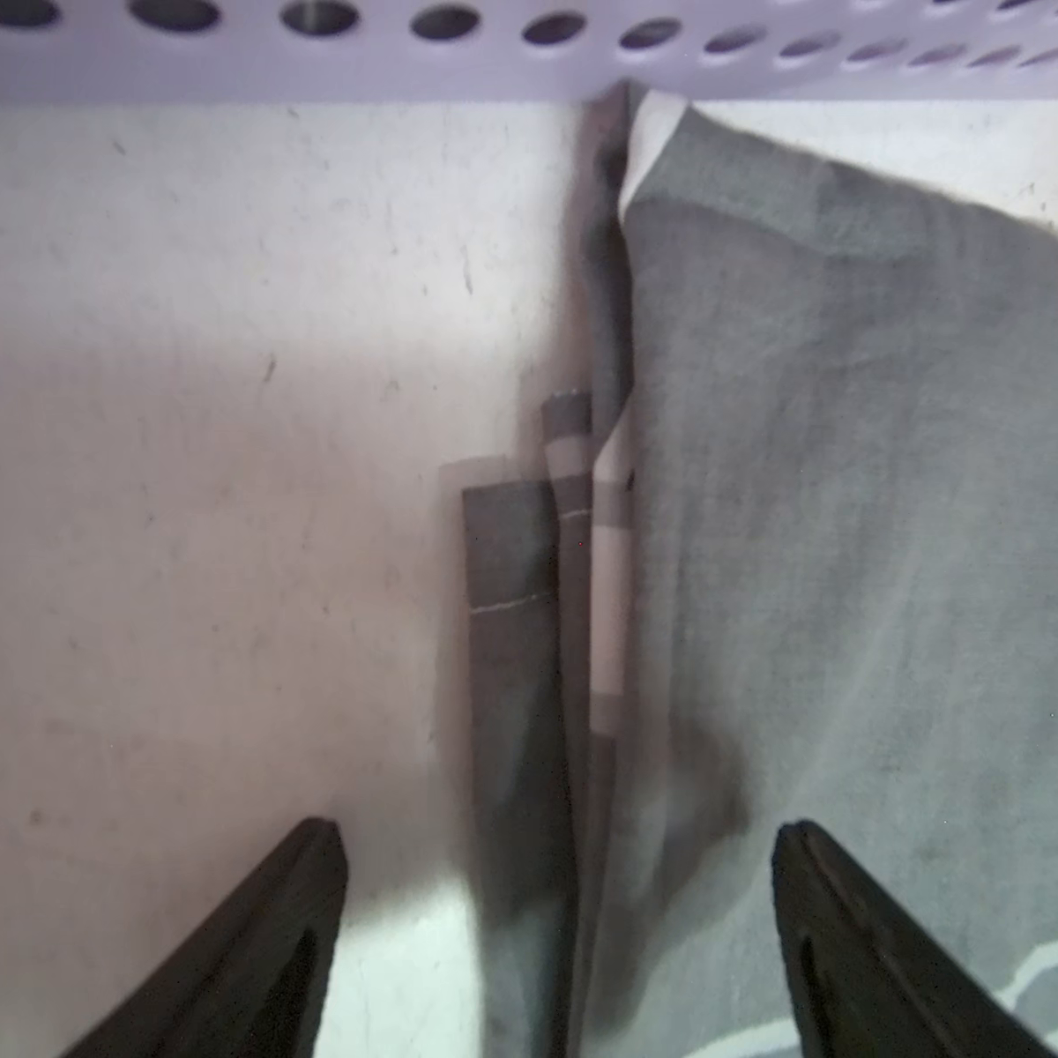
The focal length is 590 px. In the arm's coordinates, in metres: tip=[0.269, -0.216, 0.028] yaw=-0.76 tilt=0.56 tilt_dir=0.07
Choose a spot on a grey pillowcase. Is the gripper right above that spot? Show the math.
Grey pillowcase: pixel (991, 549)
Going straight down, the gripper lands at: (527, 813)
Error right in the picture: about 0.090 m
Error up in the picture: about 0.043 m
Picture right, in the arm's axes = (cos(yaw), sin(yaw)) = (cos(-0.76), sin(-0.76)) = (0.725, -0.689)
Picture up, in the arm's axes = (-sin(yaw), cos(yaw)) = (0.689, 0.725)
Move = error right * picture right + error up * picture up = 0.090 * (0.725, -0.689) + 0.043 * (0.689, 0.725) = (0.095, -0.031) m
Goal = tip + move = (0.269, -0.216) + (0.095, -0.031) = (0.364, -0.247) m
Distance to move = sqrt(0.095^2 + (-0.031)^2) = 0.100 m
Lined up (within 0.02 m)? 0.100 >= 0.02, so no
